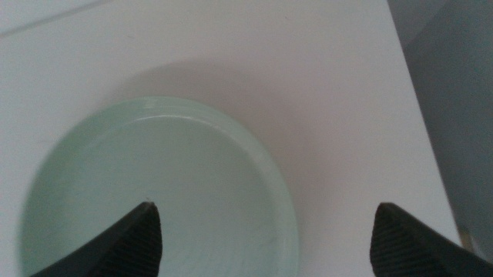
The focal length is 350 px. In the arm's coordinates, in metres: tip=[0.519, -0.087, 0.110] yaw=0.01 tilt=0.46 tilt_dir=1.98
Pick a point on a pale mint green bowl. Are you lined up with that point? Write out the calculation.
Pale mint green bowl: pixel (159, 150)
Where the gripper would land: (288, 199)
Offset right in the image ≈ -0.087 m
Offset up in the image ≈ 0.031 m
Image right, in the arm's axes = (cos(yaw), sin(yaw)) = (cos(0.01), sin(0.01)) = (1.000, 0.010)
Image up, in the arm's axes = (-sin(yaw), cos(yaw)) = (-0.010, 1.000)
Move = offset right × image right + offset up × image up = -0.087 × (1.000, 0.010) + 0.031 × (-0.010, 1.000) = (-0.087, 0.030) m
Target = tip + move = (0.519, -0.087) + (-0.087, 0.030) = (0.432, -0.057) m
Length of the move = √((-0.087)² + 0.030²) = 0.092 m
Lined up (within 0.02 m)? 0.092 ≥ 0.02, so no
